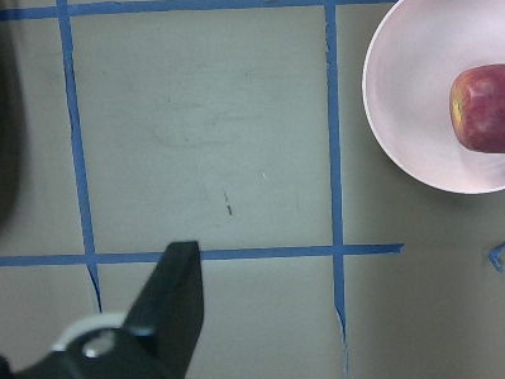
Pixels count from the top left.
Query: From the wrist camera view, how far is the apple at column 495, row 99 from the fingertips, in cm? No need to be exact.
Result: My estimate: 33 cm.
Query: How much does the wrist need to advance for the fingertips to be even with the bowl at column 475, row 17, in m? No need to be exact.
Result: The bowl at column 475, row 17 is 0.38 m ahead.
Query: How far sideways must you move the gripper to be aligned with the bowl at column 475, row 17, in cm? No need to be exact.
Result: 10 cm right to line up with the bowl at column 475, row 17.
